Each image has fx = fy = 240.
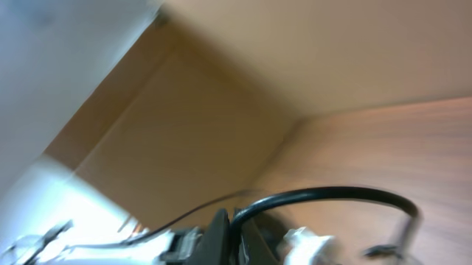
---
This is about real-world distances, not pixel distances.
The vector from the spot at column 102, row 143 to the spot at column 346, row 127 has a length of 89.3 cm.
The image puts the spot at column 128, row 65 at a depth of 97.1 cm.
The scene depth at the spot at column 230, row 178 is 101.2 cm.
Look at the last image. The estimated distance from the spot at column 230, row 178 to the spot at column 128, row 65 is 62.8 cm.
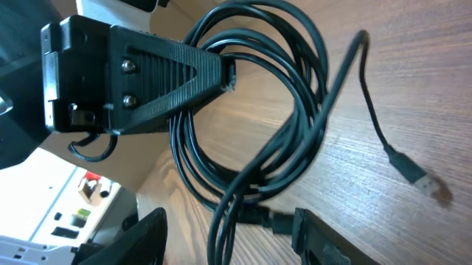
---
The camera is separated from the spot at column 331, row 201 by 26.3 cm.
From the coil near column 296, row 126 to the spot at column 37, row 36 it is 20.0 cm.
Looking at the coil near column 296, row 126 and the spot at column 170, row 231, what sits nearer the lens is the coil near column 296, row 126.
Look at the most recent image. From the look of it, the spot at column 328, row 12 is 47.7 cm from the camera.
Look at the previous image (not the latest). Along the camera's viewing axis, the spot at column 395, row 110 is 58.4 cm out.
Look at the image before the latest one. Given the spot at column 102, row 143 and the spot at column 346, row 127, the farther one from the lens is the spot at column 102, row 143.
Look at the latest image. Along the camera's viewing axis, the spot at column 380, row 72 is 29.8 cm out.
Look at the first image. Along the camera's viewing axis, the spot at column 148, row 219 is 96.2 cm out.
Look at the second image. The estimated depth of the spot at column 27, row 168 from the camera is 196.0 cm.
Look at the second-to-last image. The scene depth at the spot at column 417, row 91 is 52.9 cm.
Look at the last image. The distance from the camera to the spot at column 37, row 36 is 17.7 cm.
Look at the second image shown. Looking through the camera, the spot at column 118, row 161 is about 87.5 cm away.
